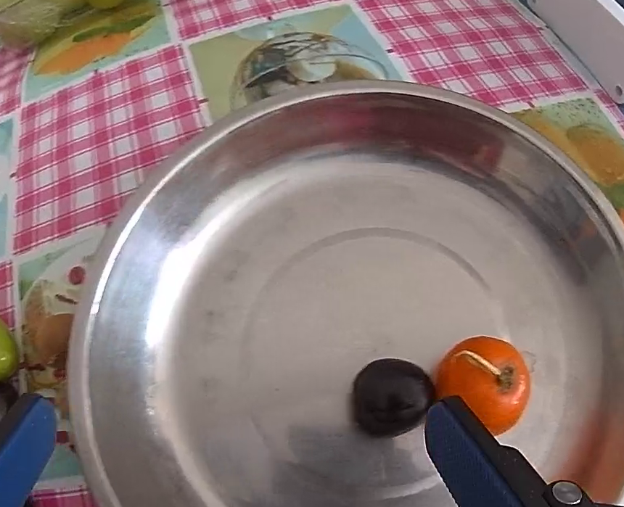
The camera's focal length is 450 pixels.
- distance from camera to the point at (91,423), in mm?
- 135 mm
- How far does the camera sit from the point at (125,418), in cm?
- 14.9 cm
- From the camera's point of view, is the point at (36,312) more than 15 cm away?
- Yep
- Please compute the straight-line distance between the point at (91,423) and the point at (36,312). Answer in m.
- 0.085 m
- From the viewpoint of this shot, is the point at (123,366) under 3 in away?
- Nope
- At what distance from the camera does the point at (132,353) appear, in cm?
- 16.5 cm
